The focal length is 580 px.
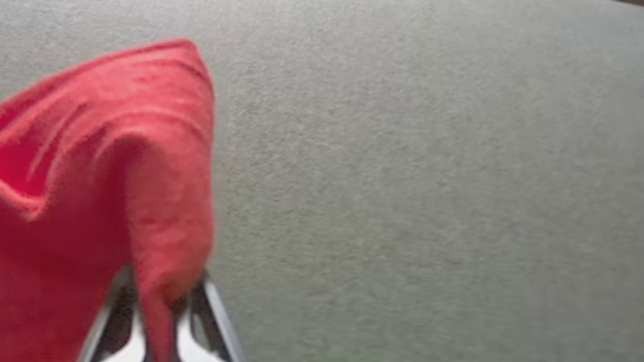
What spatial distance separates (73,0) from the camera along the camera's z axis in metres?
0.27

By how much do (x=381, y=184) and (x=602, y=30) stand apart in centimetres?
19.6

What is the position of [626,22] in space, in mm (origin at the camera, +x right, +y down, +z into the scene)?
(159, -84, 373)

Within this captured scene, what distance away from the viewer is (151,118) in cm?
11.3

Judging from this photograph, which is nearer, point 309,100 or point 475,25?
point 309,100

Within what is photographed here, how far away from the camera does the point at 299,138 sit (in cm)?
22.8

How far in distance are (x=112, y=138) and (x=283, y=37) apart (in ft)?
0.58

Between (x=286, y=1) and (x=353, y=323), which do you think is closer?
(x=353, y=323)

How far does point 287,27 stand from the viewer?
0.28m

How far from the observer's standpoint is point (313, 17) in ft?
0.97

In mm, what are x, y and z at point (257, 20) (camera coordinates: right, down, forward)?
(-30, -75, 282)

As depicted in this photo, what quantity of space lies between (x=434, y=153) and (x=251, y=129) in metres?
0.07

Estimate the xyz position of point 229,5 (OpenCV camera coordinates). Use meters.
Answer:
(-0.045, -0.085, 0.288)

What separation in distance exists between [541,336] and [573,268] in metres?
0.03

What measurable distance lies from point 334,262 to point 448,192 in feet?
0.18

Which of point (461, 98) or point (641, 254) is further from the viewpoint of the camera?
point (461, 98)

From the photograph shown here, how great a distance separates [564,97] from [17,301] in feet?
0.81

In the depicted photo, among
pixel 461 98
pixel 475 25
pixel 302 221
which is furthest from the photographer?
pixel 475 25

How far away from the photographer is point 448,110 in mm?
260

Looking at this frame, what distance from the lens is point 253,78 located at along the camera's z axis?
24.7 cm

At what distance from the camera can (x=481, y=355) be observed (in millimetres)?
184

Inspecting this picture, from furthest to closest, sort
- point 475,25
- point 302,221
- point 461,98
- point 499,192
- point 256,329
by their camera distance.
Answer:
1. point 475,25
2. point 461,98
3. point 499,192
4. point 302,221
5. point 256,329

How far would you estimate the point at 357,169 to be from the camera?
8.81 inches
